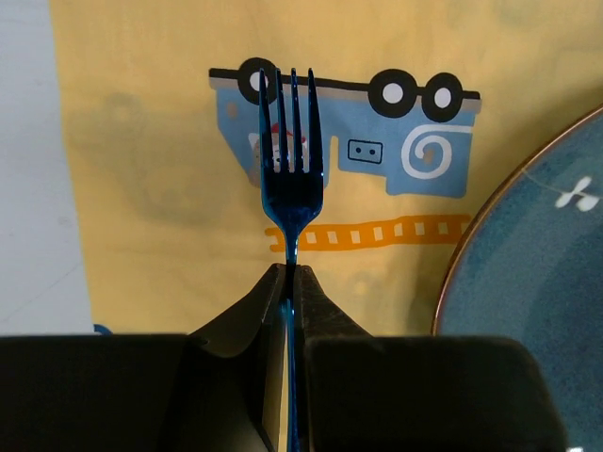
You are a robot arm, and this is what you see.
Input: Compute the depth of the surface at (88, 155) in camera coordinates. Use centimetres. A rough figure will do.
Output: Approx. 17 centimetres
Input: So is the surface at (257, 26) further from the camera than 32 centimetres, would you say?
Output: No
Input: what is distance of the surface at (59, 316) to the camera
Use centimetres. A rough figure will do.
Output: Approx. 20 centimetres
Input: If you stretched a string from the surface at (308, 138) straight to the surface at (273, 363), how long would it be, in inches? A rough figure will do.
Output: Approx. 4 inches
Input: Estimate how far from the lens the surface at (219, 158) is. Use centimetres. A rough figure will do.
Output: Approx. 17 centimetres
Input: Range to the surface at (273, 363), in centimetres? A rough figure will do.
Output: Approx. 9 centimetres
